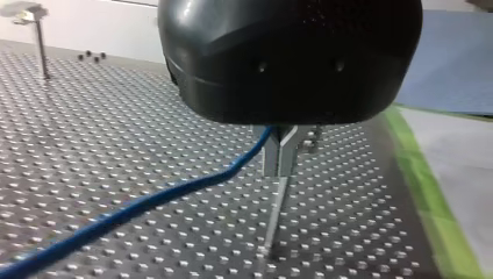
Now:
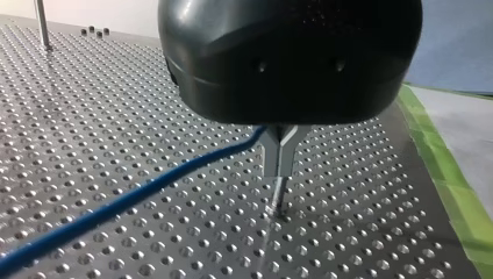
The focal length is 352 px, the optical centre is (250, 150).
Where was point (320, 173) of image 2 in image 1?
[312, 208]
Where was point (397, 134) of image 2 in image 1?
[385, 162]
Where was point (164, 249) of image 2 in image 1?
out of view
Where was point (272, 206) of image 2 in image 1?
[266, 246]
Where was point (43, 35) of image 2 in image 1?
[41, 63]
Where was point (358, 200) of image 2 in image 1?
[349, 236]
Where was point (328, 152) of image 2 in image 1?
[321, 184]
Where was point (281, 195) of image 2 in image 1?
[275, 234]
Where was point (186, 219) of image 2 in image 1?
[184, 262]
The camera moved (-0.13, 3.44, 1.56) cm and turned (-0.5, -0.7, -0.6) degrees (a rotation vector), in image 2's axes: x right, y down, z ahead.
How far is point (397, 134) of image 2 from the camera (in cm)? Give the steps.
Match in image 1: (385, 162)
Lens distortion: small
With the camera's turn undone = (385, 162) rotated by (0.5, 0.7, 0.6) degrees = (390, 160)
Disparity in y = 160 − 134 = 26 px
Pixels from centre = 160 − 150 = 10 px
Depth = (focal length × move down − pixels from centre × move ahead) / disparity = (352 × 3.44 − 10 × 1.56) / 26 = (1210.88 − 15.6) / 26 = 1195.28 / 26 = 46.0 cm
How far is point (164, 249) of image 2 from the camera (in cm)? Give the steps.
Match in image 1: out of view, so can't triangulate
Depth by eye ≈ 24.3 cm
